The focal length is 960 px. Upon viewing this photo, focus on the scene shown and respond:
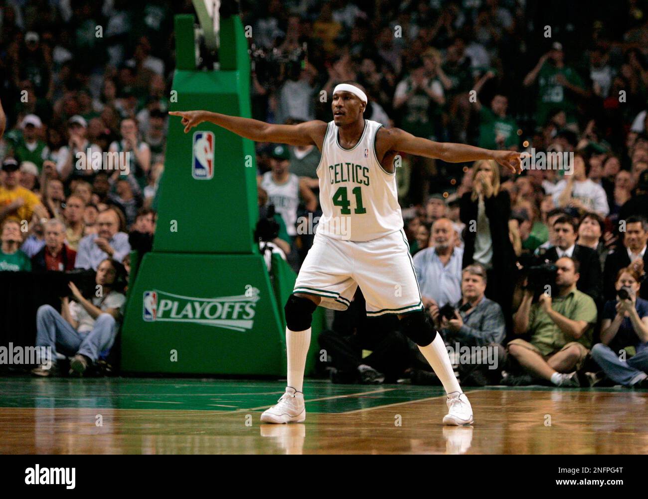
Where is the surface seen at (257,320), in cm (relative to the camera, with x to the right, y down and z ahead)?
(-72, 77, 1038)

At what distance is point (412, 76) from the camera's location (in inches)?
582

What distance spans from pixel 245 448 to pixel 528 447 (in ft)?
5.01

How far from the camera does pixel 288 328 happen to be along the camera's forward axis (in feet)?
22.1

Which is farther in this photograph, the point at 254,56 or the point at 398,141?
the point at 254,56

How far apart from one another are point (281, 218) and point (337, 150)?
5241 millimetres

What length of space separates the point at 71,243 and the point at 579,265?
650 cm

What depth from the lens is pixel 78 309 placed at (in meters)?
11.2

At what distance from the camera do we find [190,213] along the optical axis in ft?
34.3

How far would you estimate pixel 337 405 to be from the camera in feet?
25.6

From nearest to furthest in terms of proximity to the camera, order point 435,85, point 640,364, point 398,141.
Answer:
point 398,141, point 640,364, point 435,85

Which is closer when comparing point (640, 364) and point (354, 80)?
point (640, 364)

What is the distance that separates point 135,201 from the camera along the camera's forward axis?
13.5m

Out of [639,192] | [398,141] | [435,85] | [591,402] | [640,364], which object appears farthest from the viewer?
[435,85]

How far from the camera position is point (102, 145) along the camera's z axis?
48.1ft

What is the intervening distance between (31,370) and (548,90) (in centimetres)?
873

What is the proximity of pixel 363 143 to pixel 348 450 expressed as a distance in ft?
8.02

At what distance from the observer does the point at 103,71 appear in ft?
57.1

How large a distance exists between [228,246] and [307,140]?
3.79 meters

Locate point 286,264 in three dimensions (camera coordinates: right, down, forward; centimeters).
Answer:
(-43, 17, 1092)

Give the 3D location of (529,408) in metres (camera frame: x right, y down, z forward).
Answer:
(1.63, 1.26, 7.59)

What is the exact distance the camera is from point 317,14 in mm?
17562

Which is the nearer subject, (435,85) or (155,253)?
(155,253)
